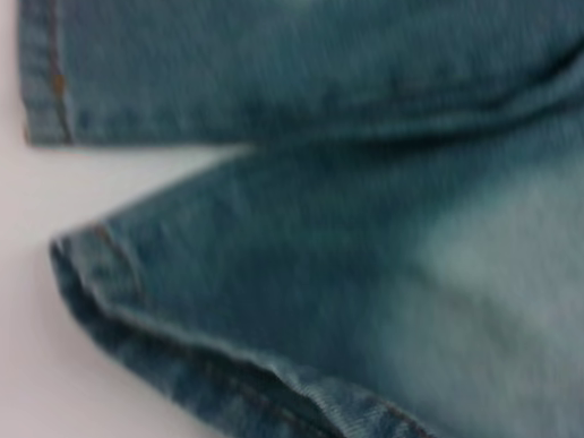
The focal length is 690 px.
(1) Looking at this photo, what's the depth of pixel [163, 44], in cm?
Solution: Depth: 27.4 centimeters.
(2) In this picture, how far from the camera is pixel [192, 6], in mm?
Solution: It's 279 millimeters away.
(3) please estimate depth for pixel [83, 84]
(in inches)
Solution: Roughly 10.6 inches from the viewpoint.
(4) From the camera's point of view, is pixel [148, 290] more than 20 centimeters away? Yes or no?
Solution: Yes
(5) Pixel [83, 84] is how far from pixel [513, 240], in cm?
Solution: Close to 17.4 centimeters.
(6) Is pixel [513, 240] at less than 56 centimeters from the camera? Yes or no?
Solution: Yes
